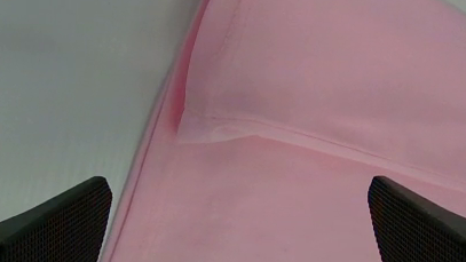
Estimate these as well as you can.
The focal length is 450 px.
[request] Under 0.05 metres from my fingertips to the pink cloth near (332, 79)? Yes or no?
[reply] no
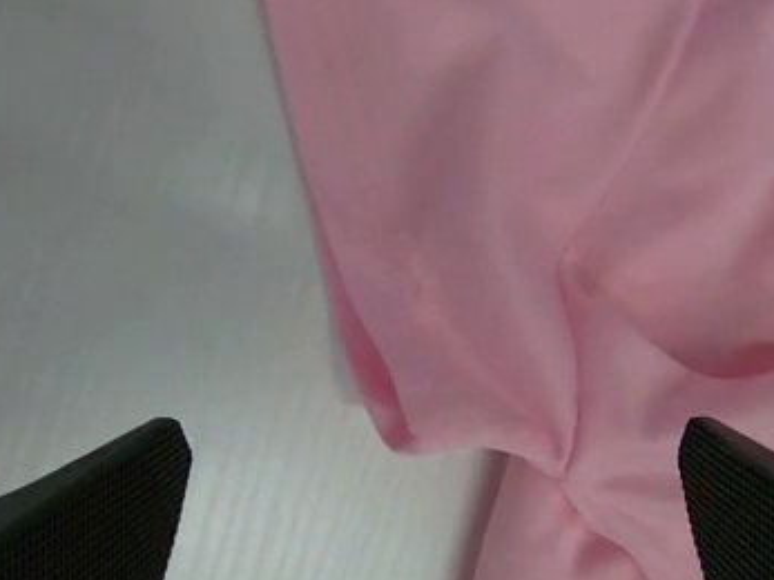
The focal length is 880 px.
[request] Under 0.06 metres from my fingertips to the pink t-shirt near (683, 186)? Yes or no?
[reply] no
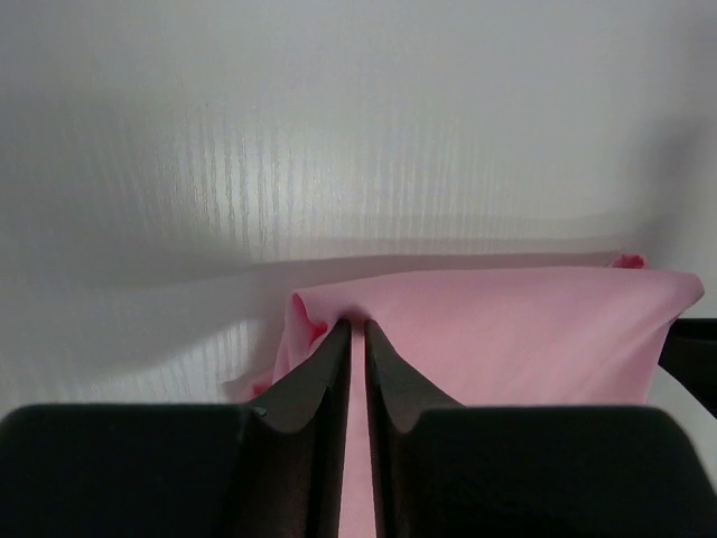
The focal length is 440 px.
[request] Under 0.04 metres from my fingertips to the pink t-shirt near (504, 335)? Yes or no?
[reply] no
